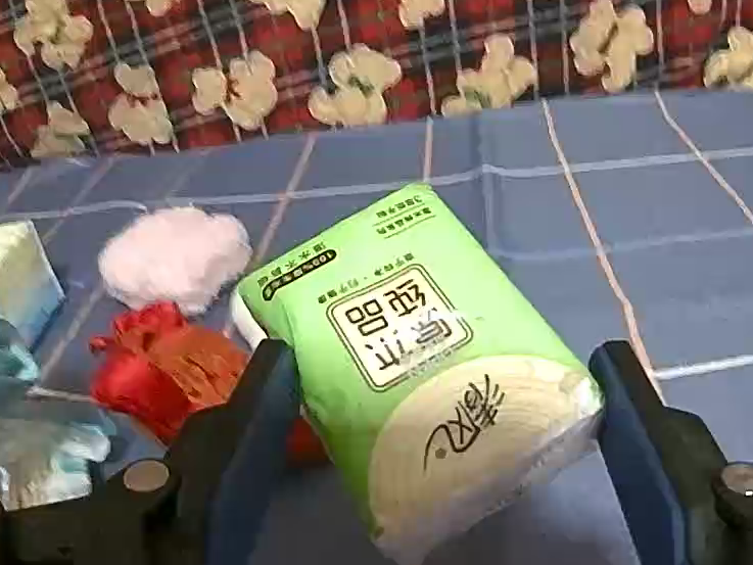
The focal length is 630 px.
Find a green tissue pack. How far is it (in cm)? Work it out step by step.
Location: (434, 357)
Endpoints: (315, 430), (527, 298)
Span in the image = √((527 - 315)² + (430 - 298)²) = 250 px
Physical span ≈ 4.8 cm
Distance from the camera = focal length · physical span / span in the image = 630 · 4.8 / 250 = 12.1 cm
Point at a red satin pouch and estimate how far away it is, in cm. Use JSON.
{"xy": [169, 372], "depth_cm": 19.1}
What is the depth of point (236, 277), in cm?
30.6
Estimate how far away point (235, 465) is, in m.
0.08
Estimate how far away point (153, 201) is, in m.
0.41
